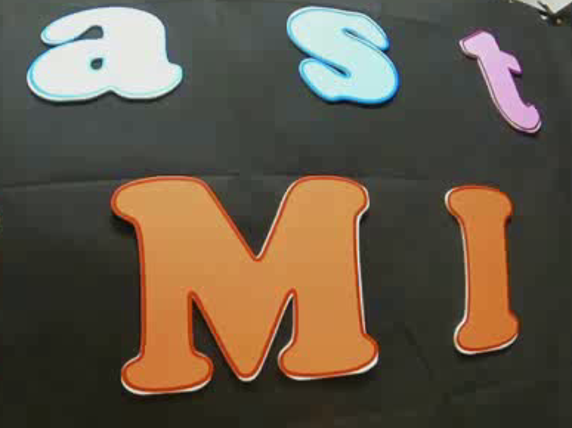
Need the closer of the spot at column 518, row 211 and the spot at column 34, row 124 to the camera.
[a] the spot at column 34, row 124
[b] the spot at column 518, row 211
[a]
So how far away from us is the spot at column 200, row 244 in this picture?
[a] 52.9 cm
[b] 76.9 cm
[a]
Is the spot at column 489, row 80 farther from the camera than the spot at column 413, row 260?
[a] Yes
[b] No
[a]
